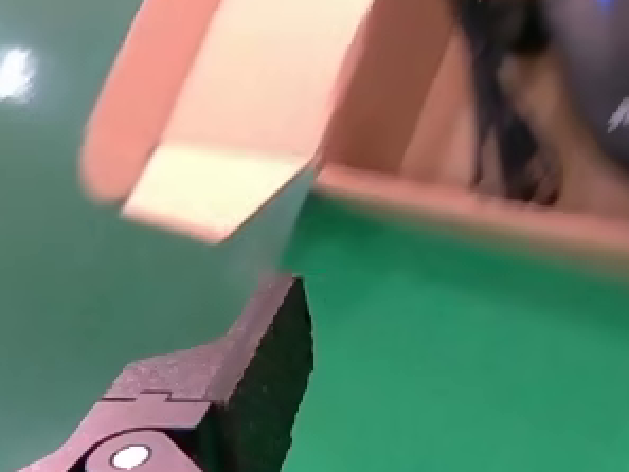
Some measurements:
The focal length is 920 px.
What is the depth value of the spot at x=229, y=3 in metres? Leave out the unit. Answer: 0.583
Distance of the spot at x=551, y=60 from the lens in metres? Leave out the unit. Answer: 0.427
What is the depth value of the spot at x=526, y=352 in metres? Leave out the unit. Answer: 0.395
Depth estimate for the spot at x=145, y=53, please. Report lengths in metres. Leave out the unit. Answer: 0.606
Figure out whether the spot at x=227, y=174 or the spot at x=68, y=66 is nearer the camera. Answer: spot at x=227, y=174
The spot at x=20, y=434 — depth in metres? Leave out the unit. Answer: 0.597
